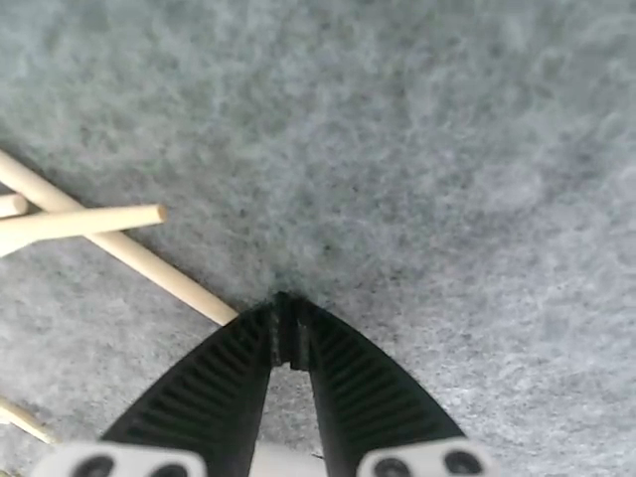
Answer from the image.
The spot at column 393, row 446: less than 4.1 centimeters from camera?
Nope.
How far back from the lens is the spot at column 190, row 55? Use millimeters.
81 millimeters.
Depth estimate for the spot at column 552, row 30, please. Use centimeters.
7.1 centimeters.
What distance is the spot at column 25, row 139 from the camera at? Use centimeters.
9.6 centimeters.
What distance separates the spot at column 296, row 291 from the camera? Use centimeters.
11.3 centimeters.
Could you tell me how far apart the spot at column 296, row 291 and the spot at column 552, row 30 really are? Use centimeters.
7.6 centimeters.
